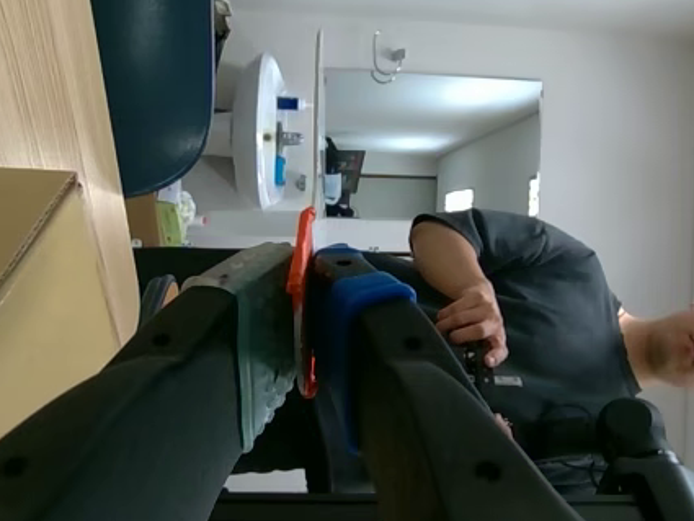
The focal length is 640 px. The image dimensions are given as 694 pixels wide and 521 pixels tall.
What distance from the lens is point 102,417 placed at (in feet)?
0.235

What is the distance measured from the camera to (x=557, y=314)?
1095mm

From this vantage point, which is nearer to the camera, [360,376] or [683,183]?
[360,376]

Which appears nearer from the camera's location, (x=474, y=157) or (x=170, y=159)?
(x=170, y=159)

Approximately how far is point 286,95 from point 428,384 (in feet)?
8.929

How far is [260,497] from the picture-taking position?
0.891 m

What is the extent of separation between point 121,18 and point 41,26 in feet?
0.444

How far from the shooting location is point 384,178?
3.177 metres

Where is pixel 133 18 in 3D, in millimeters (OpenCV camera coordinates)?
(-175, -198, 524)

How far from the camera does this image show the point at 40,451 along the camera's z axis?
0.218 ft

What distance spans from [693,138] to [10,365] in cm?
306.7

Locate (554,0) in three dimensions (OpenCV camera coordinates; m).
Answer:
(0.802, -1.005, 2.421)

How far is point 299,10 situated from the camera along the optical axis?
2679 millimetres

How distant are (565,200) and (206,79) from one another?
7.874ft

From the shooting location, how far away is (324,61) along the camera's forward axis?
2.708 m

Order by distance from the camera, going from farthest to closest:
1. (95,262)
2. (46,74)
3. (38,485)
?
(46,74), (95,262), (38,485)

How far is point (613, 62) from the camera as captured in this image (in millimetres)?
2706

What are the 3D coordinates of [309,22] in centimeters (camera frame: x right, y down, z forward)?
(-15.7, -100.6, 268.5)

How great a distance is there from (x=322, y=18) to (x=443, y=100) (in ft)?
2.099

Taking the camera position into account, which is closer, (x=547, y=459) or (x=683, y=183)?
(x=547, y=459)

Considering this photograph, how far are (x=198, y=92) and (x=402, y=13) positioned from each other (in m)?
2.245

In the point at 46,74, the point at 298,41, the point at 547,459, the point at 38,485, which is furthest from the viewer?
the point at 298,41

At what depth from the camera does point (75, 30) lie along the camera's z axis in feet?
1.462
